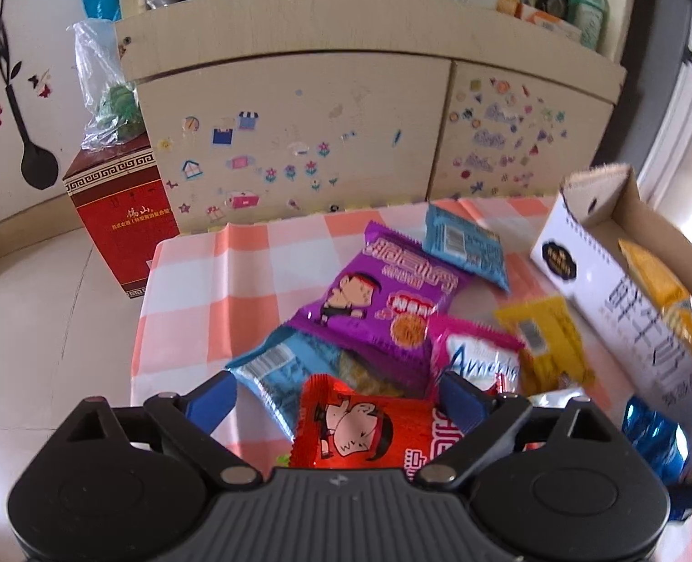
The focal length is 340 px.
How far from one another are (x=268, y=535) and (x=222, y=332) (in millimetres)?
193

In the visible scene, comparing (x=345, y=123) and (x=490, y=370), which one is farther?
(x=345, y=123)

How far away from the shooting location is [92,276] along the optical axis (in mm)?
616

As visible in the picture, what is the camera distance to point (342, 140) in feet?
0.930

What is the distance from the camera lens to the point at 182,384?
7.56 inches

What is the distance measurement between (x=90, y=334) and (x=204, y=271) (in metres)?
0.479

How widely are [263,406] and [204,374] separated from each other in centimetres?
4.6

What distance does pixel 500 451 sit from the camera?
0.069 m

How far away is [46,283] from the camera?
59.7 centimetres

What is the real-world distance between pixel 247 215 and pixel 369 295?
171mm

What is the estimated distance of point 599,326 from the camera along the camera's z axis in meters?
0.221

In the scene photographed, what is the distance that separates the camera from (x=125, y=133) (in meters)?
0.392

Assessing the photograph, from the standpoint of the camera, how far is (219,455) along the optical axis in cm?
6.2

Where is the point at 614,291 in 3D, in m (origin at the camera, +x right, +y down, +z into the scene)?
(0.205, 0.006, 0.199)

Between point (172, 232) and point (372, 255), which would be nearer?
point (372, 255)

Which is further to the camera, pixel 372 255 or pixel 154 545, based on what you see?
pixel 372 255

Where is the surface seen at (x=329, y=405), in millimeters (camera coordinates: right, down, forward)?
(-8, 57, 148)

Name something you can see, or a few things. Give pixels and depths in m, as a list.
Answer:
- stickered cupboard (297, 141): 0.274 m
- checked tablecloth (197, 281): 0.256 m
- red carton (120, 218): 0.447 m
- red cartoon packet (365, 436): 0.135 m
